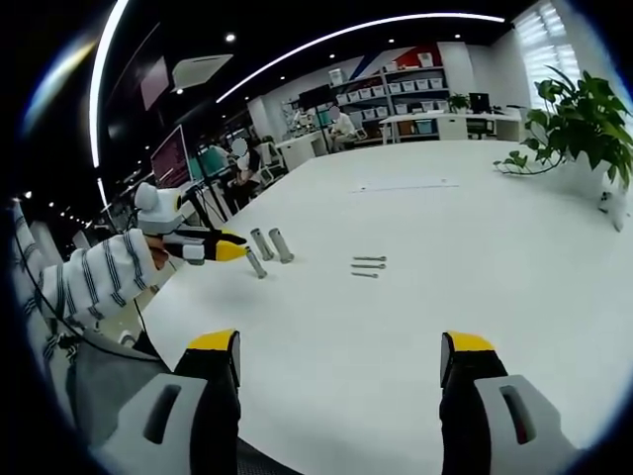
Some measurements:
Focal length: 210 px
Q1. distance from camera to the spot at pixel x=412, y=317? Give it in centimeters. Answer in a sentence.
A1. The estimated depth of the spot at pixel x=412, y=317 from the camera is 21.6 cm.

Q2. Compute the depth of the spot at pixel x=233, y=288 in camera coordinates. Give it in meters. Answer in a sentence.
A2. From the lens, the spot at pixel x=233, y=288 is about 0.358 m away.

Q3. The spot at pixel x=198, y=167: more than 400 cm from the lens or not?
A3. no

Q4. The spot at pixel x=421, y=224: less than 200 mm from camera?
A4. no

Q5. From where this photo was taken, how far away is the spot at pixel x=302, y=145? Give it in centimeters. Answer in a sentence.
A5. The range from the camera to the spot at pixel x=302, y=145 is 325.3 cm.

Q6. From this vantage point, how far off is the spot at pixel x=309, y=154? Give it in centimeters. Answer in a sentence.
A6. The depth of the spot at pixel x=309, y=154 is 341.8 cm.

